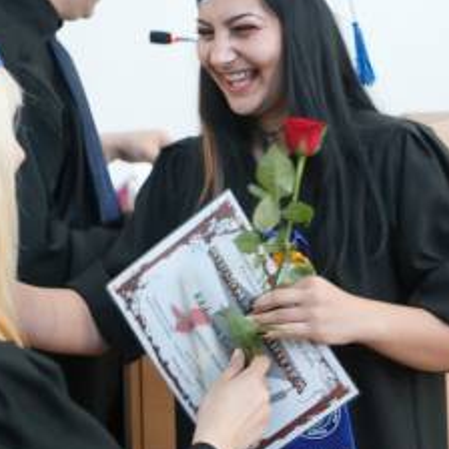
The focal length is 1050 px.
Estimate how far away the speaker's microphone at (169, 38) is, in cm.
196.7
